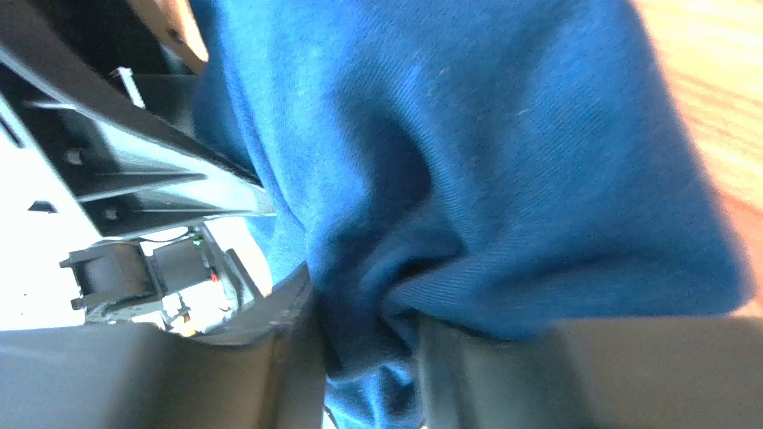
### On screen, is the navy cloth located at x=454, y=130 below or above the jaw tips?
In the picture, the navy cloth located at x=454, y=130 is above the jaw tips.

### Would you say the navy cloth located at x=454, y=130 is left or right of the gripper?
Easy: right.

